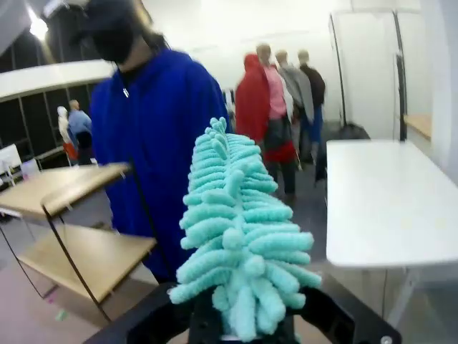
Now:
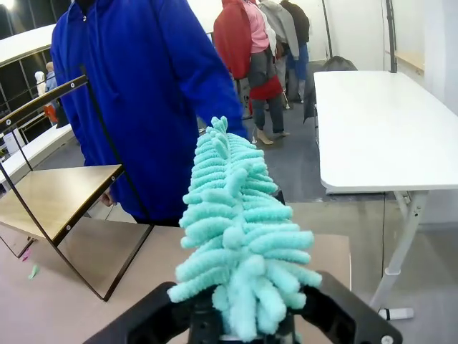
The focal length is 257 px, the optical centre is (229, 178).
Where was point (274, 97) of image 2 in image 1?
[288, 159]
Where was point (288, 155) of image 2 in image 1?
[298, 218]
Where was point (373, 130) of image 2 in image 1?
[376, 210]
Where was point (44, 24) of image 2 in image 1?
[72, 60]
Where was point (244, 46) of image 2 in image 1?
[262, 110]
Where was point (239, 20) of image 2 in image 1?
[259, 85]
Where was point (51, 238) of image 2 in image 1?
[98, 300]
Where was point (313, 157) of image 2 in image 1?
[322, 221]
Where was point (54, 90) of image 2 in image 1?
[106, 178]
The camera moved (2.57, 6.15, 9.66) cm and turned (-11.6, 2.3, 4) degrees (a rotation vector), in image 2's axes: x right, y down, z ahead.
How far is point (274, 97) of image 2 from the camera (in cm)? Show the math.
Match in image 1: (288, 159)
Lens distortion: small
Without the rotation = (288, 159) rotated by (11.6, -2.3, -4) degrees = (276, 102)
Shift in y = 102 - 97 = 5 px, too small to triangulate
Depth: about 234.9 cm
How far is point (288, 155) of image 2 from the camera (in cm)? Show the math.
Match in image 1: (298, 218)
Lens distortion: small
Without the rotation = (298, 218) rotated by (11.6, -2.3, -4) degrees = (287, 161)
Shift in y = 161 - 155 = 6 px, too small to triangulate
Depth: about 230.0 cm
